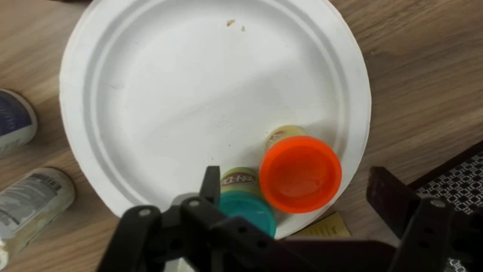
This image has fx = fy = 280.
- distance camera to the plate: 206 mm
- estimated width of the orange-lidded tub: 50 mm
- Euclidean distance the plate at x=211, y=87 to the orange-lidded tub at x=300, y=175: 91 mm
